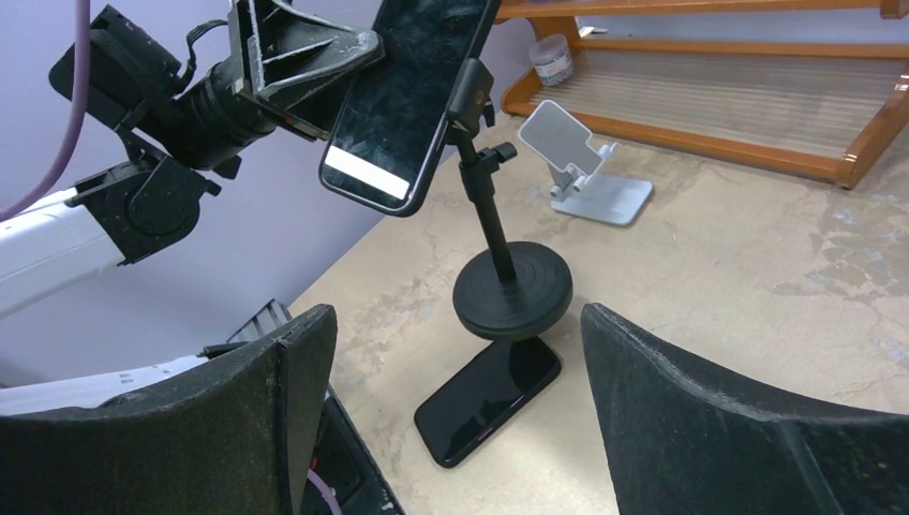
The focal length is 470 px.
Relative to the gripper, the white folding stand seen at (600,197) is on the right.
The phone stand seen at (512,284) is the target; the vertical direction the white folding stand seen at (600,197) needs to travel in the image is down.
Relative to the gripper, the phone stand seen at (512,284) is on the right.
